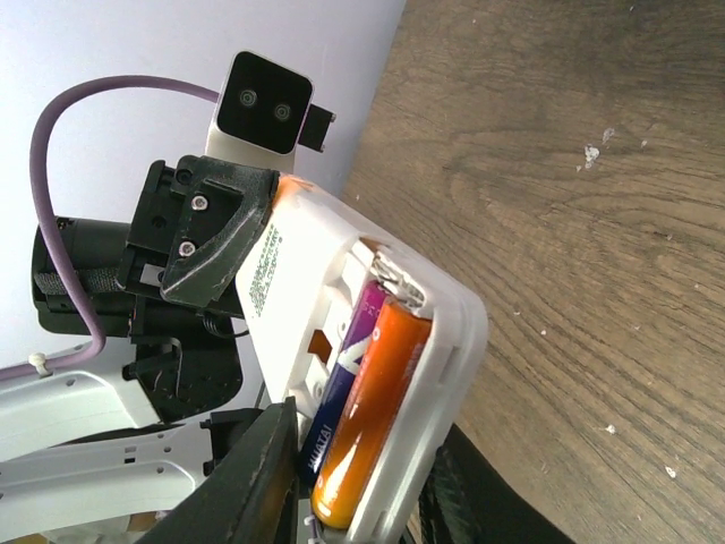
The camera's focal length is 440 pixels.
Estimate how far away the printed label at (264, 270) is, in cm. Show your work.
True size ~ 2.6 cm
Edges: (253, 307), (277, 230)
Size in pixels = sqrt((277 - 253)**2 + (307 - 230)**2) = 81 px
Distance from the camera = focal length * true size / size in pixels = 440 * 2.6 / 81 = 14.1 cm
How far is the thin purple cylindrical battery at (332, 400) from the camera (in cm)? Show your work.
True size ~ 4.2 cm
Edges: (301, 481), (379, 283)
Size in pixels = sqrt((379 - 301)**2 + (481 - 283)**2) = 213 px
Distance from the camera = focal length * true size / size in pixels = 440 * 4.2 / 213 = 8.7 cm
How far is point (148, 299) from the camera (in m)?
0.28
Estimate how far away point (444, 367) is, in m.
0.07
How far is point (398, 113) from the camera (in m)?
0.50
